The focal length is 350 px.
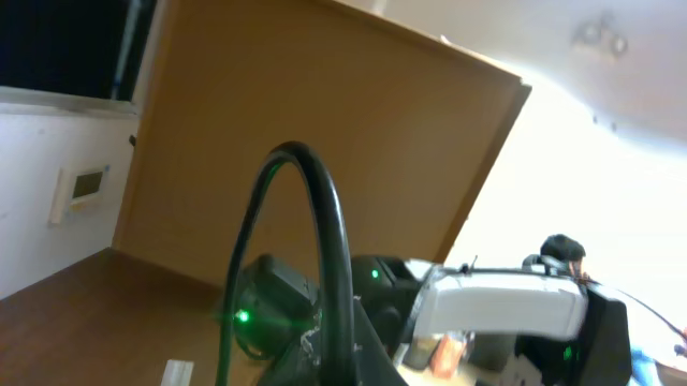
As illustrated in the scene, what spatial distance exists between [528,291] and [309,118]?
24.83 inches

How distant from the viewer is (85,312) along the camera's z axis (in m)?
0.70

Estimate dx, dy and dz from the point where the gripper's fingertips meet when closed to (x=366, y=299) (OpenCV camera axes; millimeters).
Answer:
(20, 54, 195)

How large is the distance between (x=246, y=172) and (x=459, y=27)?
1.81 metres

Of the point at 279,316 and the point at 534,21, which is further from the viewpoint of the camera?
the point at 534,21

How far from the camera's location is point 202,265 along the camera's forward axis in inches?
37.82

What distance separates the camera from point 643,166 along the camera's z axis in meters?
2.19

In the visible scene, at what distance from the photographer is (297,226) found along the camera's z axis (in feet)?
3.04

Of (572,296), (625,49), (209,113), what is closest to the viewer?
(572,296)

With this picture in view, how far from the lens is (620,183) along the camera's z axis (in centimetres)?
221.0

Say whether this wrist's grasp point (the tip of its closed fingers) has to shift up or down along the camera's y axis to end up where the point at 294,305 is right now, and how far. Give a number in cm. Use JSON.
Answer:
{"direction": "down", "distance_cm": 6.0}

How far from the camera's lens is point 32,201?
0.64 metres

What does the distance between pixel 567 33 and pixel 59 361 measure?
8.652ft

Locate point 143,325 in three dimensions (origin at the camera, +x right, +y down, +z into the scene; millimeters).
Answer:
(-421, 276, 725)

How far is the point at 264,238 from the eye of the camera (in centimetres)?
94.0

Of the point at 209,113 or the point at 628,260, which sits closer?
the point at 209,113

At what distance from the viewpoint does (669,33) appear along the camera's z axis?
1999 millimetres

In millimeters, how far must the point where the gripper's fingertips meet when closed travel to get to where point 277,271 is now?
211

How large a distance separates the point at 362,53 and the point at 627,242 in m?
2.45

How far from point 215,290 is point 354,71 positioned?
0.68 meters

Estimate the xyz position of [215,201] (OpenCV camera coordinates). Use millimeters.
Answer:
(-338, 19, 915)

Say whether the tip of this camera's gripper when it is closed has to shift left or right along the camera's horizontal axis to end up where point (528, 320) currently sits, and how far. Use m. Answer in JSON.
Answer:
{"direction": "right", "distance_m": 0.181}

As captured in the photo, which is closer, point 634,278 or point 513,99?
point 513,99

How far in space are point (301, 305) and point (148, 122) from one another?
0.80m

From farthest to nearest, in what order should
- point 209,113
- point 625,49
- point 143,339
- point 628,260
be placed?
point 628,260 → point 625,49 → point 209,113 → point 143,339

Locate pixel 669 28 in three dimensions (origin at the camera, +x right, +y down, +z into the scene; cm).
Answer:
(186.9, -95.3, 199.0)

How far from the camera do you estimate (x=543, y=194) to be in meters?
2.25
